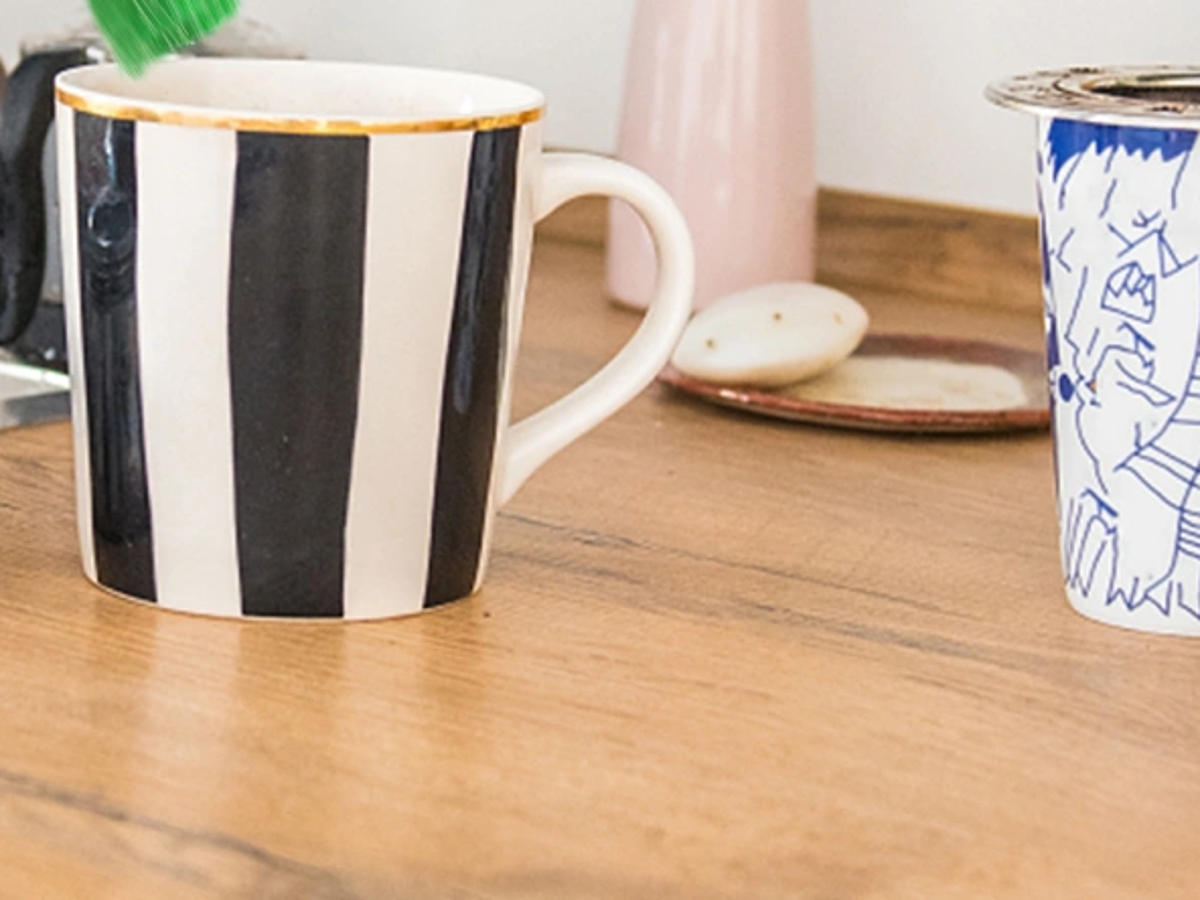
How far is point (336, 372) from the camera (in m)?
0.59
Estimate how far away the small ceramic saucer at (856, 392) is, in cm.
84.4
